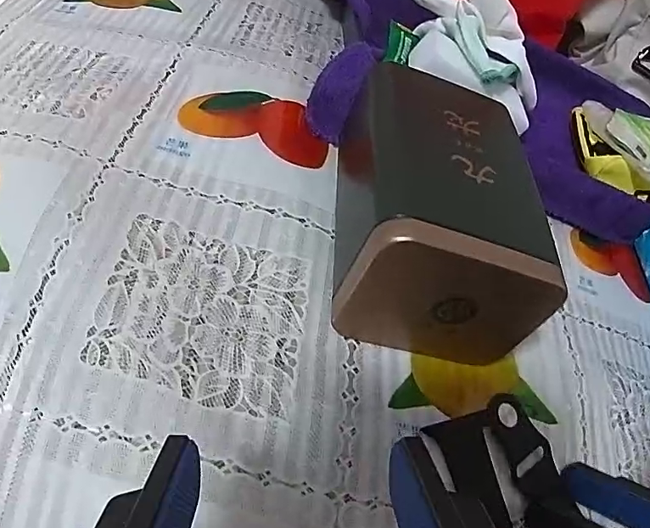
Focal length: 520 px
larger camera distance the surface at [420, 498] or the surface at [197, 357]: The surface at [197, 357]
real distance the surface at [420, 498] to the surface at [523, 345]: 16.8 centimeters
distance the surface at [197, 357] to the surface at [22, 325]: 6.6 centimeters
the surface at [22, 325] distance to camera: 16.4 centimeters
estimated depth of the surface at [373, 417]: 19.0 centimeters
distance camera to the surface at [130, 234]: 20.4 centimeters
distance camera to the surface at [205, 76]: 28.9 centimeters
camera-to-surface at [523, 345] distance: 24.0 centimeters
